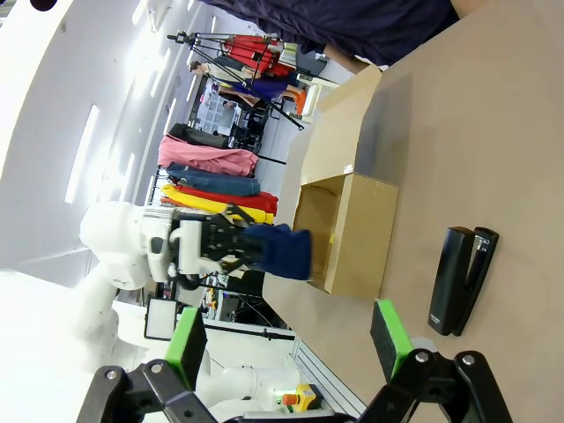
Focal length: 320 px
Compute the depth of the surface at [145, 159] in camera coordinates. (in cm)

The surface at [145, 159] sits about 533.4 cm away.

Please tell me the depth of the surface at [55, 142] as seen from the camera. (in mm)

It's about 2305 mm away.

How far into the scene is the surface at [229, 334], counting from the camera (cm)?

Approximately 124.9 cm.

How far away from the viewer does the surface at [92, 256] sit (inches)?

It's 161.7 in away.

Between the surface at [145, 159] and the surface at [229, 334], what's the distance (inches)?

Approximately 193.5 in.

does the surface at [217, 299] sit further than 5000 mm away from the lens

no

